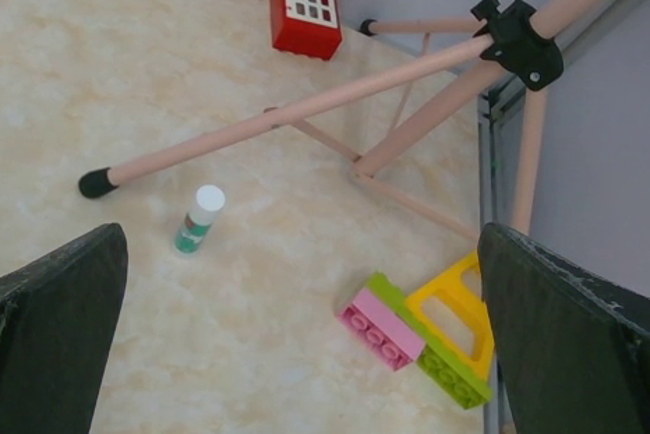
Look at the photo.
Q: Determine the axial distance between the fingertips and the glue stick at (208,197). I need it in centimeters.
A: I'd say 15.4 cm.
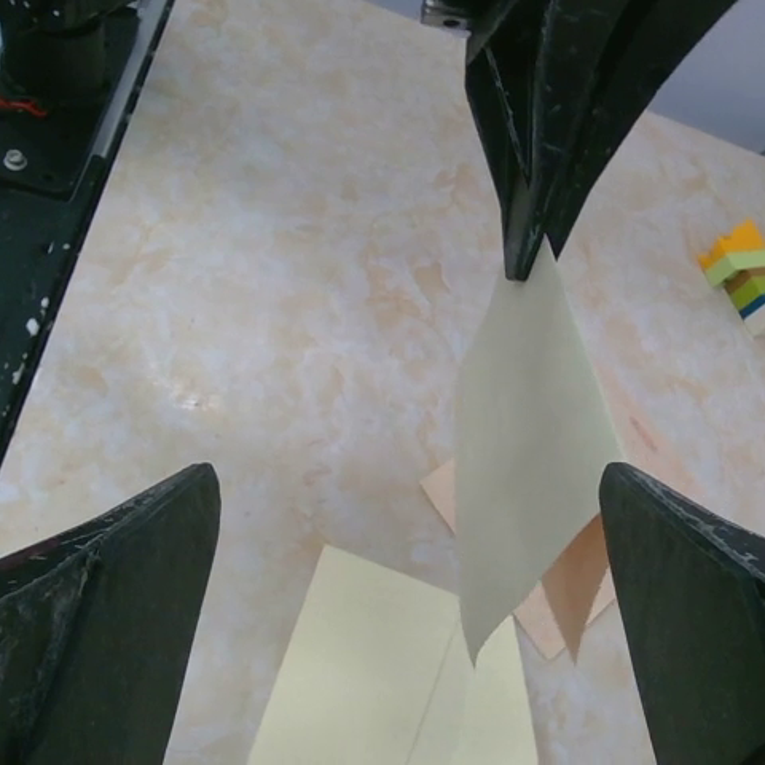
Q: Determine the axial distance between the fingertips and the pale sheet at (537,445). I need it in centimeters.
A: I'd say 4.3 cm.
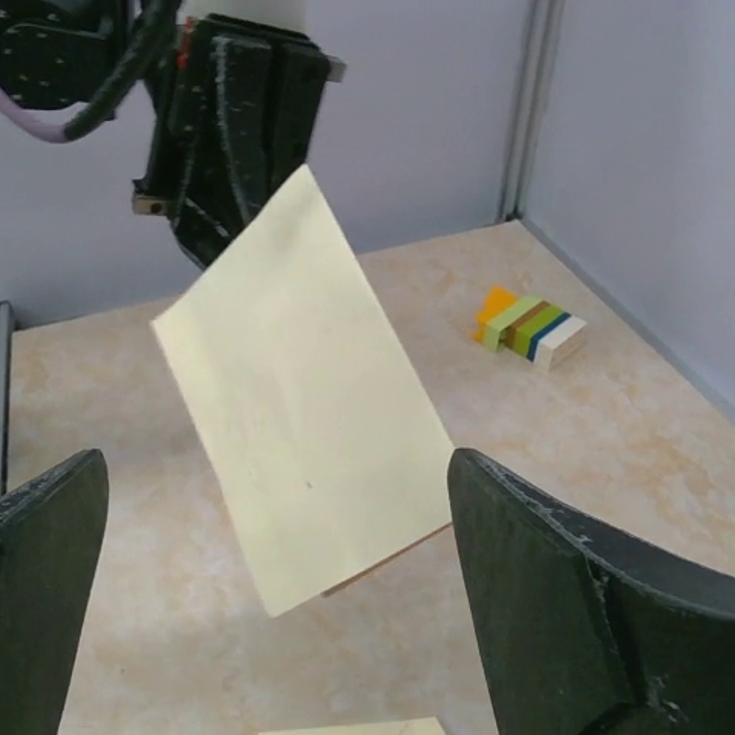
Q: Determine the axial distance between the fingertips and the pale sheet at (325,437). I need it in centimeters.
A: I'd say 5.3 cm.
